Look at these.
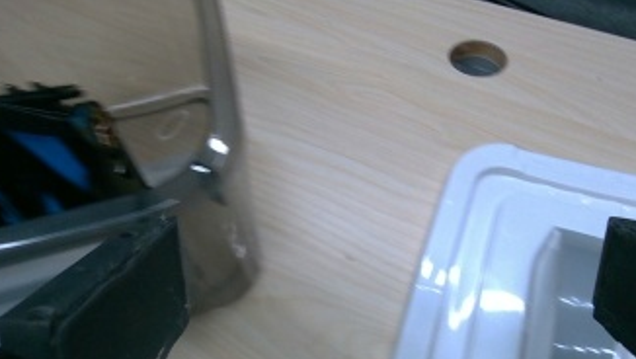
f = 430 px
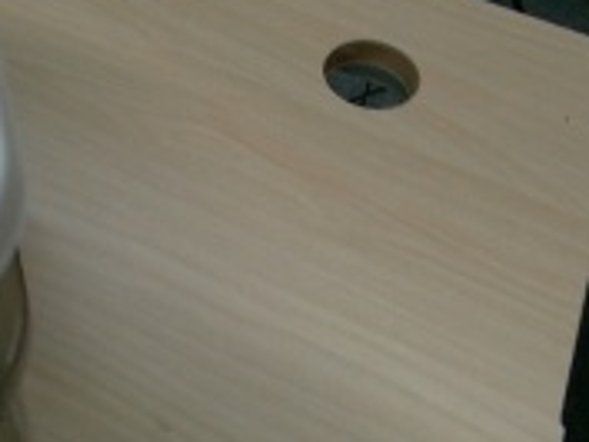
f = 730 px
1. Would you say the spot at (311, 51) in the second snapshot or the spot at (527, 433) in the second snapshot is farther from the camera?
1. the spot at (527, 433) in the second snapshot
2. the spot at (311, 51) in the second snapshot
2. the spot at (311, 51) in the second snapshot
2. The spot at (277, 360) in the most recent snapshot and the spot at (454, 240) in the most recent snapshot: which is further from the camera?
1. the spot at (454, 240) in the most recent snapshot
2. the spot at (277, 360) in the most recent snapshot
1. the spot at (454, 240) in the most recent snapshot
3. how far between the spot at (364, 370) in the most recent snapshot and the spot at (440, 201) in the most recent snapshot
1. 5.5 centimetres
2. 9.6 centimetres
2. 9.6 centimetres
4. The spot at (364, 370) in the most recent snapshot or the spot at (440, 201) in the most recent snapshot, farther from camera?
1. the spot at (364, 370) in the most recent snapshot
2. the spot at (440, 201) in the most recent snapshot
2. the spot at (440, 201) in the most recent snapshot
